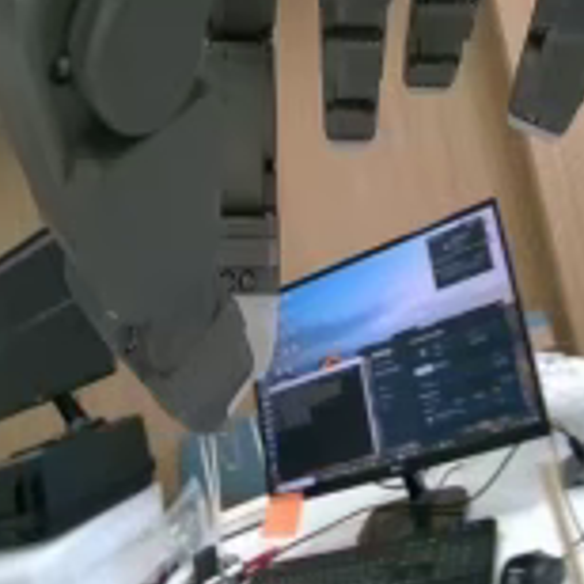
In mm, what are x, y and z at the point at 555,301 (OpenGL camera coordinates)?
(1259, -35, -2409)

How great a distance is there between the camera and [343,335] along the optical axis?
1020 millimetres

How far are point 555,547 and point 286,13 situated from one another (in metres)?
2.662

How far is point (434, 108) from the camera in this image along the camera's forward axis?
262.4 cm

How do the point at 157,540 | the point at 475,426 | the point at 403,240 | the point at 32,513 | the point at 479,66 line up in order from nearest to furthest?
the point at 475,426 → the point at 403,240 → the point at 32,513 → the point at 157,540 → the point at 479,66

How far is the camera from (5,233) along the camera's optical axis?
334.1 centimetres

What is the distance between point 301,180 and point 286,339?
1862 millimetres

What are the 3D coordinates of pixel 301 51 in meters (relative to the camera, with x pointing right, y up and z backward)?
(0.054, 1.021, -2.865)

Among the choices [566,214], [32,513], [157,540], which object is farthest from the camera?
[566,214]

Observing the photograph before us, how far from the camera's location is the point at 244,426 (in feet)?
8.881

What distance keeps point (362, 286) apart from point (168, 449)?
2.299 m

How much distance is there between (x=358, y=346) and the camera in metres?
1.003

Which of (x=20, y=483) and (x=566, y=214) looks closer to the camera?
(x=20, y=483)

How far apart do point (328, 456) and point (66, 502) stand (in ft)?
1.843

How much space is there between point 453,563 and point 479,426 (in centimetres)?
20.8

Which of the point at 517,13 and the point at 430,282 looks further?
the point at 517,13

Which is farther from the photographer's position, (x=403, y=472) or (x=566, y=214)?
(x=566, y=214)

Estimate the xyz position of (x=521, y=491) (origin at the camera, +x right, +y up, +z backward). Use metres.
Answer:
(0.407, -0.266, -0.913)

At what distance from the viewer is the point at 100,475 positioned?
47.84 inches

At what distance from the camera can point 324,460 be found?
1.011 meters

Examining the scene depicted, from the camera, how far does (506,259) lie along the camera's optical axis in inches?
35.08

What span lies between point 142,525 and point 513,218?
2033 mm

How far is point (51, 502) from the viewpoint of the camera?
1.107 meters
